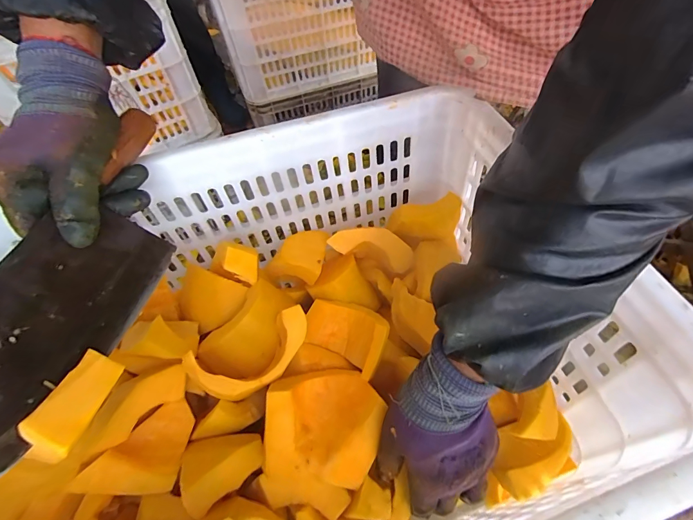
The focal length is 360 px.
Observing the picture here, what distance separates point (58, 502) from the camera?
0.310 m

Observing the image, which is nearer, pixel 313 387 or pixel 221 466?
pixel 221 466

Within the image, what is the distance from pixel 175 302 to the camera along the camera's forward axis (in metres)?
0.425

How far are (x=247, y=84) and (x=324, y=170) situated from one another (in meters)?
0.619

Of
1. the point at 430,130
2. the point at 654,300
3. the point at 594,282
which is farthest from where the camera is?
the point at 430,130

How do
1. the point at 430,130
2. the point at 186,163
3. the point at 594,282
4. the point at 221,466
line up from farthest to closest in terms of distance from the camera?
the point at 430,130, the point at 186,163, the point at 221,466, the point at 594,282

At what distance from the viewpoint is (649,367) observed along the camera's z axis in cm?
22.8

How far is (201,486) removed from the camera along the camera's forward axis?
29.0cm

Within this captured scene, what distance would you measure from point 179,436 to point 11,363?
14.9 centimetres

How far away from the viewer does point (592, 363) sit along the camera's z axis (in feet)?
0.933

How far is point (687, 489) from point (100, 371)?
0.325m

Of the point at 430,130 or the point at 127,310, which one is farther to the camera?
the point at 430,130

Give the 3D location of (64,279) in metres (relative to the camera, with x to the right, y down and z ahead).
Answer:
(-0.194, 0.012, 0.266)

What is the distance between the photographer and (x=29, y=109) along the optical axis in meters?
0.270

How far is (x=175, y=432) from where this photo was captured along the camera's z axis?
340 millimetres

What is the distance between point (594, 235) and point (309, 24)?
2.745ft

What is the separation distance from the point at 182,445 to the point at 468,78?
0.489 m

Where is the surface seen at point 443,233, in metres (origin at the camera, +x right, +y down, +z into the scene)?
(0.118, -0.033, 0.433)

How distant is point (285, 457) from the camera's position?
0.303 meters

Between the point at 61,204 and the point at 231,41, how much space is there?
2.294ft

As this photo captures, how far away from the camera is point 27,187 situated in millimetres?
262

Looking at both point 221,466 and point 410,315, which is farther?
point 410,315

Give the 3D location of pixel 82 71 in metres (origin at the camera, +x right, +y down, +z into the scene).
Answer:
(-0.198, -0.144, 0.282)
